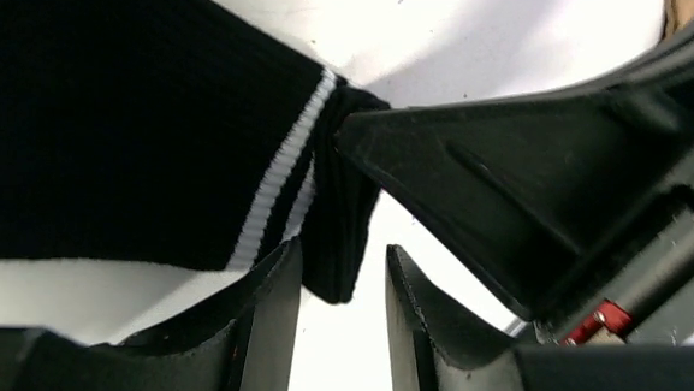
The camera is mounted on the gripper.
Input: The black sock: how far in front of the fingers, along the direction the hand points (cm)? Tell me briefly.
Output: 0.5cm forward.
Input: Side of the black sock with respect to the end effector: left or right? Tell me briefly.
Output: The black sock? left.
